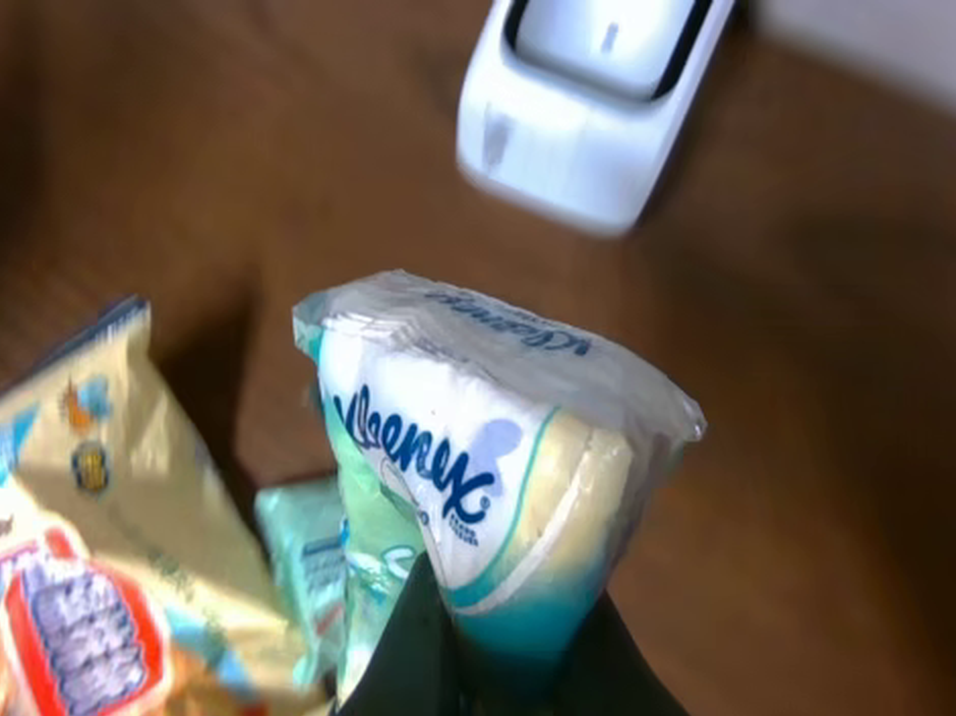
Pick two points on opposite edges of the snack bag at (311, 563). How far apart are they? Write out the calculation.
Physical size ≈ 7.0 cm
Edge pixels: (293, 485), (335, 663)
Apparent size = sqrt((335 - 293)^2 + (663 - 485)^2) = 183 px
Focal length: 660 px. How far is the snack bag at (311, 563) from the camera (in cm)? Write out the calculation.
Depth = focal length * physical size / apparent size = 660 * 7.0 / 183 = 25.2 cm
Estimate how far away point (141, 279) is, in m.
0.31
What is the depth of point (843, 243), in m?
0.31
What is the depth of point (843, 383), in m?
0.30
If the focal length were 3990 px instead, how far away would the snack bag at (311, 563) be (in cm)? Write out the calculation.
Depth = focal length * physical size / apparent size = 3990 * 7.0 / 183 = 152.6 cm
